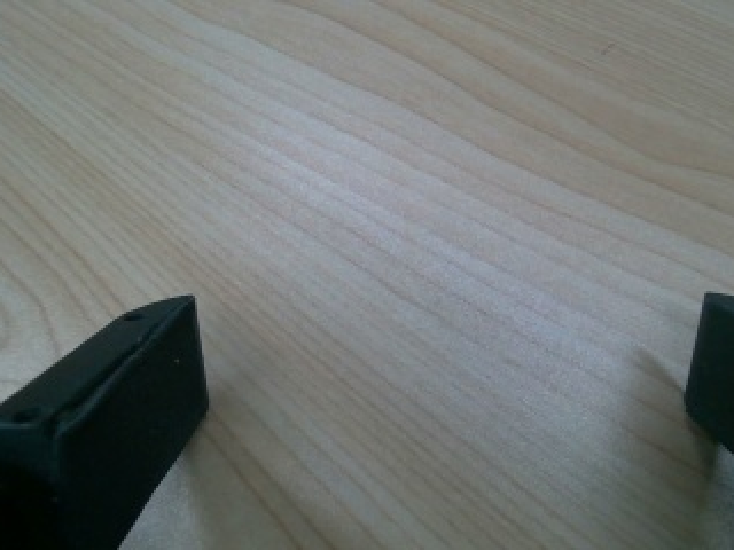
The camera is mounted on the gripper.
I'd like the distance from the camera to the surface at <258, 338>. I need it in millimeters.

106 millimeters.

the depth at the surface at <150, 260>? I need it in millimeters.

116 millimeters.

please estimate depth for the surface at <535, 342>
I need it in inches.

4.0 inches.

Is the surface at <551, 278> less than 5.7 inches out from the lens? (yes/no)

Yes.

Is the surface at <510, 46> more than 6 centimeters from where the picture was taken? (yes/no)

Yes.

